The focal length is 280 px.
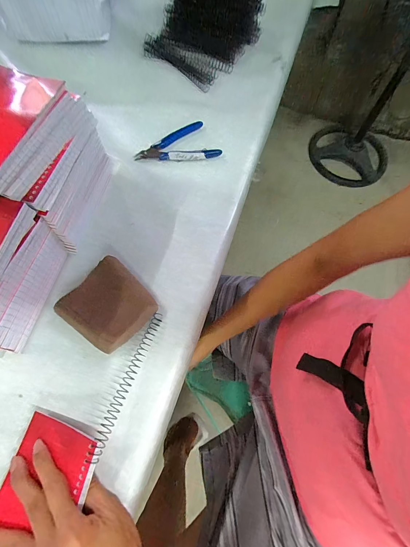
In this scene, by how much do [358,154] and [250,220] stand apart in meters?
0.803

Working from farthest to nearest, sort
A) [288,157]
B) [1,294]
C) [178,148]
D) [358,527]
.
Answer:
[288,157] → [178,148] → [358,527] → [1,294]

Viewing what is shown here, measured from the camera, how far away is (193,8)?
0.478 meters

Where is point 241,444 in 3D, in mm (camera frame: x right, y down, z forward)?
(60, 281, 452)

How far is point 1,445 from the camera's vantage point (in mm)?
275

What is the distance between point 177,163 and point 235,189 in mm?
96

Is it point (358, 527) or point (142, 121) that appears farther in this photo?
point (142, 121)

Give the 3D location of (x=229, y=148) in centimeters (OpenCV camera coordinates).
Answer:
(3.8, -19.4, 42.7)

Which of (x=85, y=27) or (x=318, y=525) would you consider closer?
(x=318, y=525)

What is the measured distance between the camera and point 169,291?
1.116 feet

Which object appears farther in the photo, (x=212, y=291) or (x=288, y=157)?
(x=288, y=157)

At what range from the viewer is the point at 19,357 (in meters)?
0.310

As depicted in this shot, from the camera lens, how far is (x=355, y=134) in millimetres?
1638

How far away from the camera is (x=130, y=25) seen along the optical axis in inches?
20.45

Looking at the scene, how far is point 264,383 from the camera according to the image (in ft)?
1.423

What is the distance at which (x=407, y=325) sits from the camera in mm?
226

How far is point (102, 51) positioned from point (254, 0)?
285 millimetres

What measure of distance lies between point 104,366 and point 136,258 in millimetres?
135

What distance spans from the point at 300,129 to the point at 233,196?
1.462 metres

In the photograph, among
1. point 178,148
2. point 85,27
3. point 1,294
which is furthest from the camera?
point 85,27

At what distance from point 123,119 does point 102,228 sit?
207 mm

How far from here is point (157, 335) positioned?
12.57 inches

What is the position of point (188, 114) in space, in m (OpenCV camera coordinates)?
(-0.028, -0.260, 0.451)
